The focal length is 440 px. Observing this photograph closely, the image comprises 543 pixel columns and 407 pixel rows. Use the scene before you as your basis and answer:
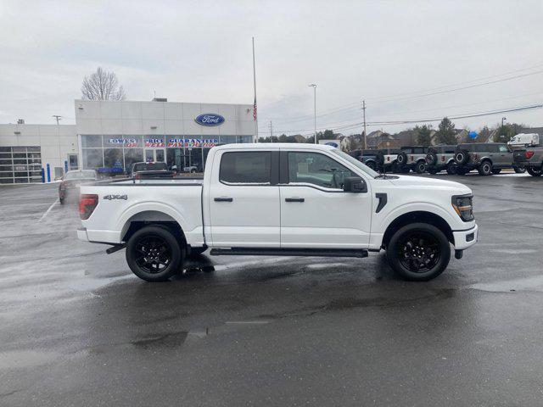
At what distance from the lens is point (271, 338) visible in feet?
14.3

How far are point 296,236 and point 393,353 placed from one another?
96.2 inches

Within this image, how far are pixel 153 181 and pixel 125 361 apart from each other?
356 cm

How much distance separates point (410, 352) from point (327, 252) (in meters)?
2.29

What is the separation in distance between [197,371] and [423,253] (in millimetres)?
3772

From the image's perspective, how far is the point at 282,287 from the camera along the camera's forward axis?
602 centimetres

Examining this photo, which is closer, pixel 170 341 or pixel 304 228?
pixel 170 341

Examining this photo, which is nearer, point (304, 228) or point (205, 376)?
point (205, 376)

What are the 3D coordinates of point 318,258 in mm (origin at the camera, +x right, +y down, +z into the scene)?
(829, 963, 7719)

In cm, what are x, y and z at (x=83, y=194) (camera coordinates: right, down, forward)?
(-279, -13, 650)

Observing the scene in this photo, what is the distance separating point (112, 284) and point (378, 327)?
3.92 m

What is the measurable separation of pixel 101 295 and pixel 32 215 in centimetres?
1110

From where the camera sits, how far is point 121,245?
6617 mm

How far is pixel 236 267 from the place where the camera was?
7203 millimetres

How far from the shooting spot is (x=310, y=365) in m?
3.81

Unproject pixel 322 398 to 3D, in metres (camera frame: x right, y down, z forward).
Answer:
(0.38, 1.46, 3.29)

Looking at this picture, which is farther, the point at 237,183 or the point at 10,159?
the point at 10,159

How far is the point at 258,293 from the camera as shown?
5793 mm

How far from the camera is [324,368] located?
375cm

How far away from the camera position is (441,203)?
19.6 feet

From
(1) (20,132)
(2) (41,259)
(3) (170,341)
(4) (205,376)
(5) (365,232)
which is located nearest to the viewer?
(4) (205,376)

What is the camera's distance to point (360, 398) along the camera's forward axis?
3273 mm

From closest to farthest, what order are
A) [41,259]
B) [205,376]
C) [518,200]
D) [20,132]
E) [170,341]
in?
[205,376] < [170,341] < [41,259] < [518,200] < [20,132]
